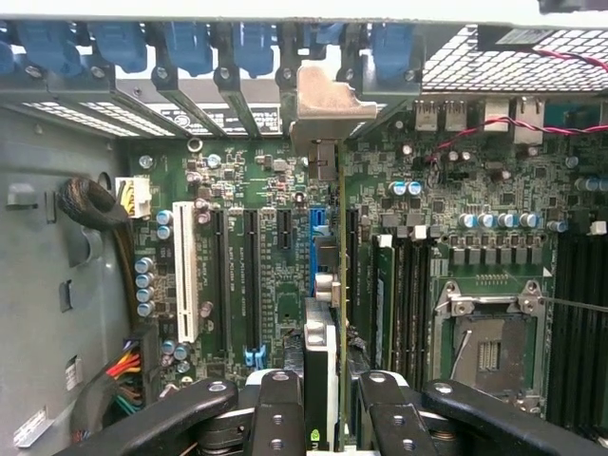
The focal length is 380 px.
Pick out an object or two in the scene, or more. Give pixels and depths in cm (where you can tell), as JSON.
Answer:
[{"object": "gpu", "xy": [325, 329]}, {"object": "CPU socket", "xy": [490, 351], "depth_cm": 24.9}]

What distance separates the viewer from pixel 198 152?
0.229 meters

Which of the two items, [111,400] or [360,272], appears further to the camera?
[360,272]

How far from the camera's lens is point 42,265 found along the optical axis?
159mm

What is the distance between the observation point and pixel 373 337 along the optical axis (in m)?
0.244

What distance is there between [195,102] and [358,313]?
162mm

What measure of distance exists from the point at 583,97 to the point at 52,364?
0.302 metres

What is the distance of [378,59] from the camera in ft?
0.374

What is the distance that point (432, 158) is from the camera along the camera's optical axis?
0.214m

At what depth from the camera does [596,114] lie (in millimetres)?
230

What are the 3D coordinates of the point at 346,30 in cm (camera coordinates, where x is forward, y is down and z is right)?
(11.6, -6.3, 1.3)

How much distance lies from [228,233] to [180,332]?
2.63 inches

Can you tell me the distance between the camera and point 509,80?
7.00 inches

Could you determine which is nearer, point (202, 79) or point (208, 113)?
point (202, 79)

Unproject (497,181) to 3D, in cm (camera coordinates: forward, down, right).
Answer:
(23.3, -3.2, 12.2)

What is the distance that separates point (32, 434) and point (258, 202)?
0.508 ft

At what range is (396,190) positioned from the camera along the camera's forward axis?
22.7 cm

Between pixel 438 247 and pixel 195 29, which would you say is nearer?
pixel 195 29
